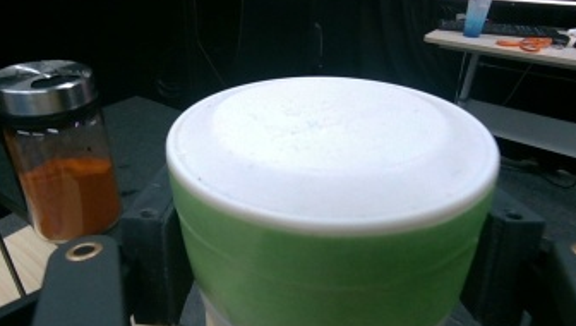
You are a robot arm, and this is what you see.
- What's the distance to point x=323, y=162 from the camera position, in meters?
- That's 0.064m.
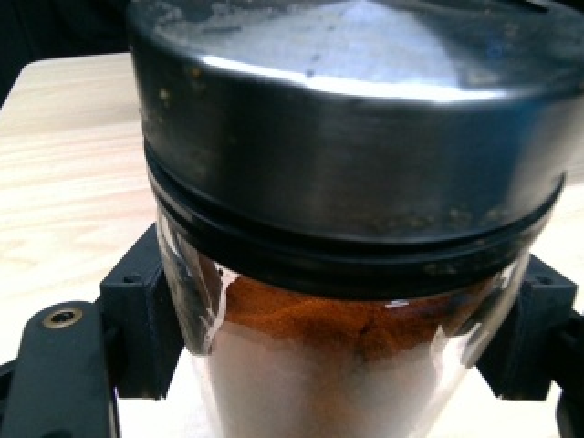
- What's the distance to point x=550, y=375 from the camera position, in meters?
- That's 0.075m.
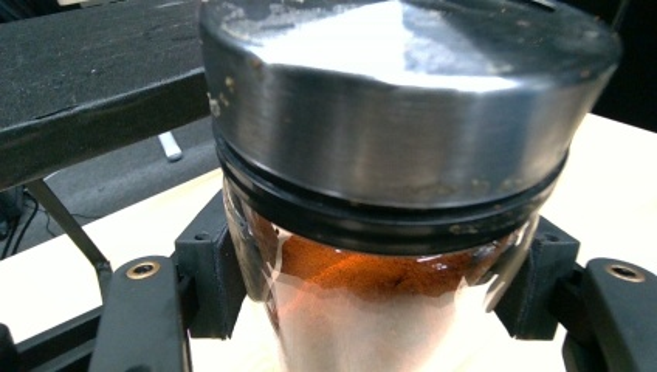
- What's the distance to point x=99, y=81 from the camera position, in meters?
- That's 0.108m.
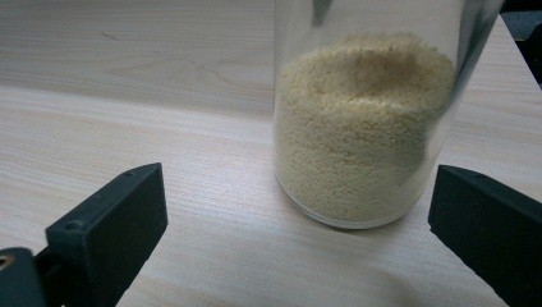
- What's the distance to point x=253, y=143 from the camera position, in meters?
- That's 0.107m.
